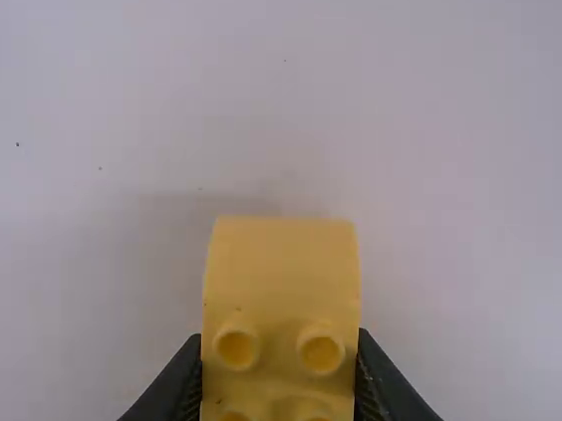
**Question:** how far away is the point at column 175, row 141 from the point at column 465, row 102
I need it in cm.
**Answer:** 8.7 cm

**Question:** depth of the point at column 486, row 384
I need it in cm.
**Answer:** 11.4 cm

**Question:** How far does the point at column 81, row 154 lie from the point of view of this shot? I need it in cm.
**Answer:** 11.4 cm

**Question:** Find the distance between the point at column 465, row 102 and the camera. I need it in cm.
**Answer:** 11.6 cm

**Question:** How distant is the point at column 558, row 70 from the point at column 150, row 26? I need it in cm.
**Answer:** 12.3 cm

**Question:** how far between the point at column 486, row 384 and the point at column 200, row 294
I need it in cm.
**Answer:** 8.8 cm

